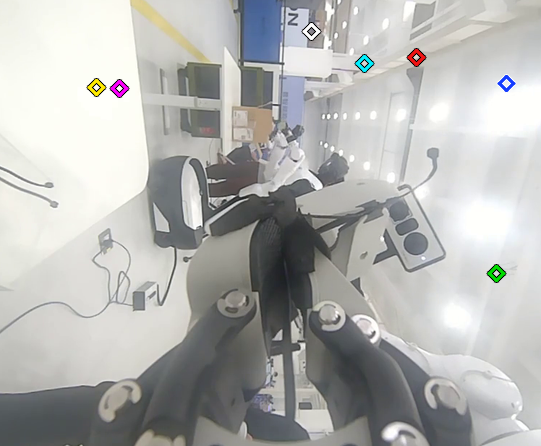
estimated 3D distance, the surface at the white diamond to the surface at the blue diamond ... 11.3 ft.
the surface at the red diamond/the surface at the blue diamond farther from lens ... The surface at the red diamond.
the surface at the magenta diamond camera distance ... 1.6 ft.
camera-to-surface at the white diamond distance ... 19.9 ft.
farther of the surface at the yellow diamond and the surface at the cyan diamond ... The surface at the cyan diamond.
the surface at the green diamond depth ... 13.3 ft.
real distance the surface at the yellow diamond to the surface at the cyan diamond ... 22.4 ft.
